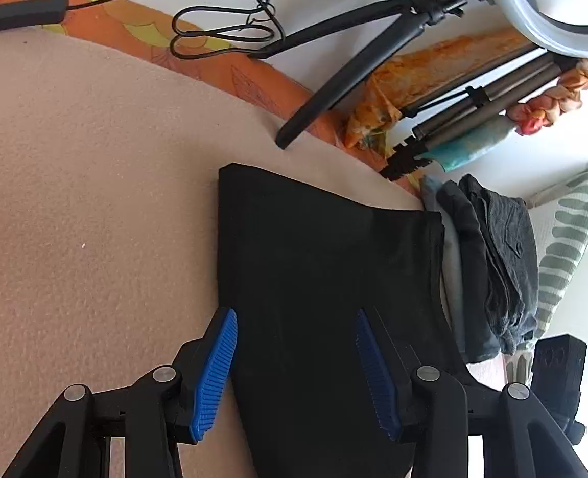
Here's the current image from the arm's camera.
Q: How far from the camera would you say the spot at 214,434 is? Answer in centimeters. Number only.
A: 13.6
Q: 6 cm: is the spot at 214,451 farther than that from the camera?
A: yes
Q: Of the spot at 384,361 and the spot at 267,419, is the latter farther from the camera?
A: yes
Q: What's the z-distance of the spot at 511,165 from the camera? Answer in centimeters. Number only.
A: 53.0
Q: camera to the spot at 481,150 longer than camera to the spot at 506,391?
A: yes
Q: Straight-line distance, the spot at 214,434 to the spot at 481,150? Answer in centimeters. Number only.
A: 34.7
